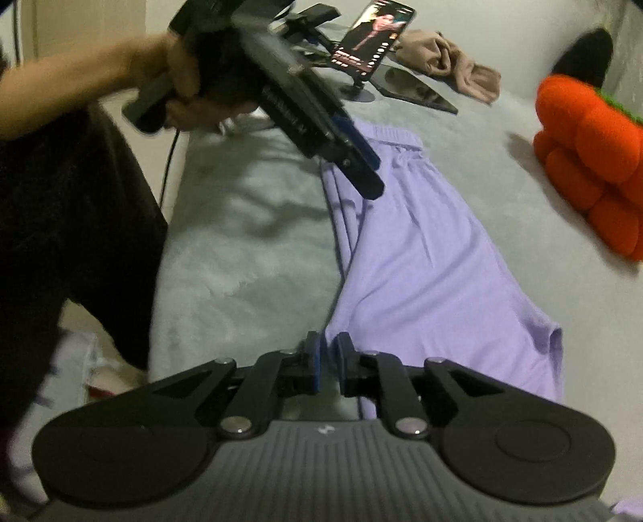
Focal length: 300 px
### Distance from the spot at [292, 92] to the spot at [434, 337]?
A) 25.1 centimeters
B) 11.1 centimeters
C) 16.6 centimeters
C)

### the spot at [505, 258] further from lens than the spot at [98, 85]
A) Yes
B) No
A)

### Which one is farther, camera-wise: the spot at [292, 92] or the spot at [389, 360]?
A) the spot at [389, 360]
B) the spot at [292, 92]
B)

### Can you measure the spot at [237, 213] to the spot at [98, 85]?
A) 27.8 centimeters
B) 17.0 centimeters
B)

### Of the spot at [237, 213] and the spot at [173, 294], which is a longer way from the camera?
A) the spot at [237, 213]
B) the spot at [173, 294]
A)

### distance camera the spot at [434, 337]
A) 17.7 centimeters
B) 36.6 centimeters
A)

